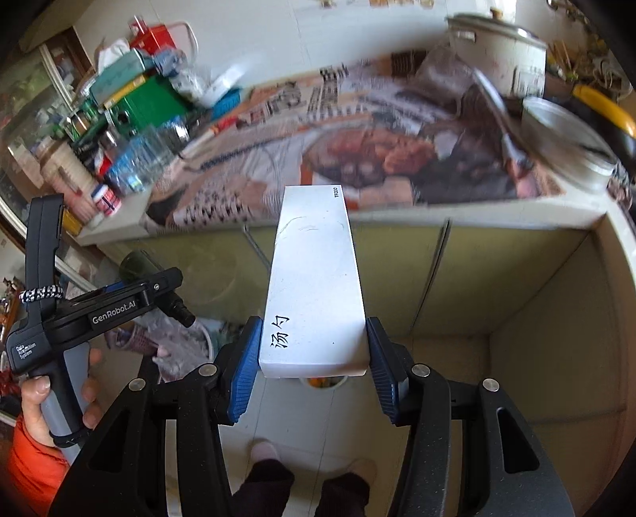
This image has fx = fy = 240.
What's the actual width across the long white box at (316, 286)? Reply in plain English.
Roughly 49 mm.
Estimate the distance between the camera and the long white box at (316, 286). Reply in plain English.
About 128 mm.
